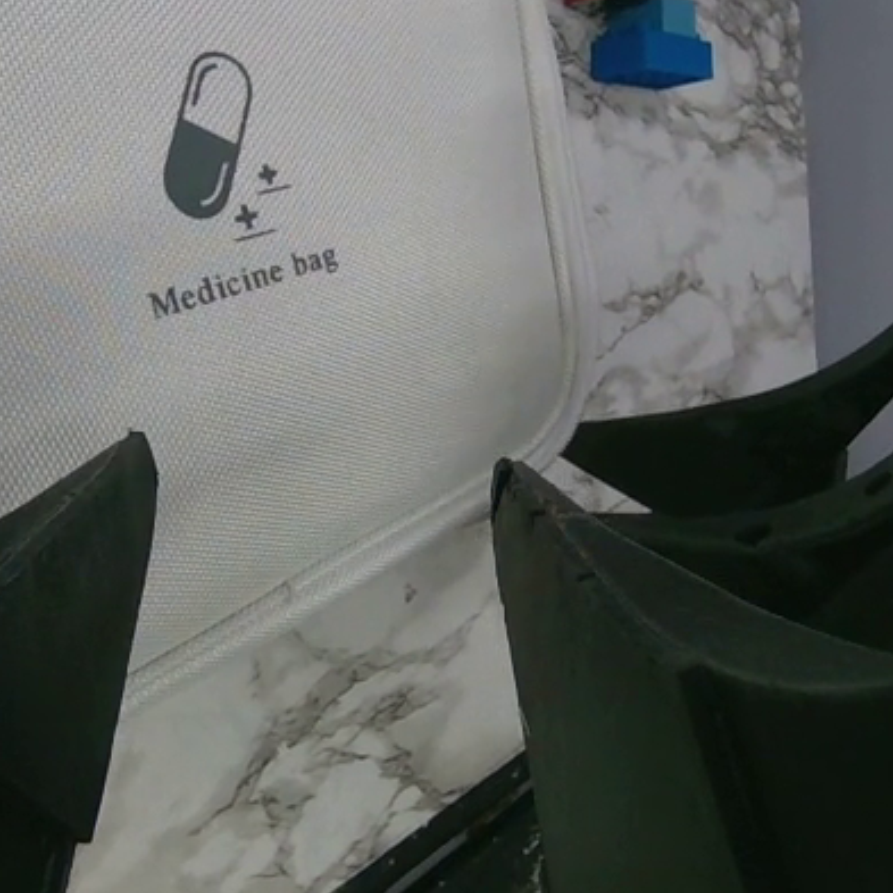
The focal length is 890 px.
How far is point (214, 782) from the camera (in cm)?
32.6
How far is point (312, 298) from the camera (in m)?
0.228
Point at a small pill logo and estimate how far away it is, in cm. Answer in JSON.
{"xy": [214, 110], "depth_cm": 20.8}
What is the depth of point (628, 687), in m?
0.078
